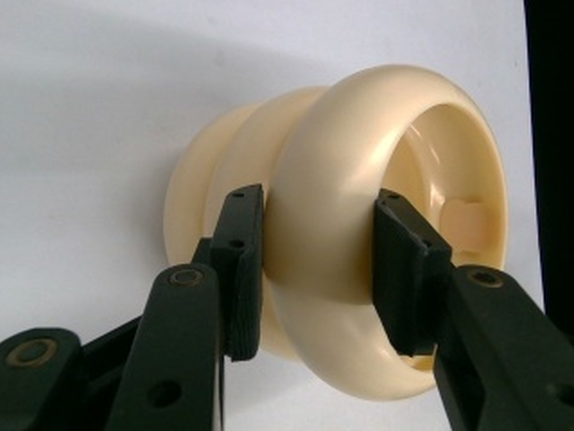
Estimate the real-world distance between the spot at pixel [449, 306] and the spot at pixel [244, 261]. Give it in inches. Return JSON.

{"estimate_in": 1.6}

Pick the nearer of the spot at pixel [560, 403] and the spot at pixel [476, 94]. Return JSON.

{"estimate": "spot at pixel [560, 403]"}

whether the spot at pixel [526, 130] is farther from the viewer than the spot at pixel [244, 261]
Return JSON.

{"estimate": true}

The spot at pixel [2, 90] — depth, in inches? Return JSON.

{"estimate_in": 5.6}

Quick one: depth of the spot at pixel [182, 313], in inches? Return JSON.

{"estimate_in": 2.5}

How far is it from the spot at pixel [560, 403] over to the spot at pixel [476, 94], in inches? Return JSON.

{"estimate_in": 15.3}

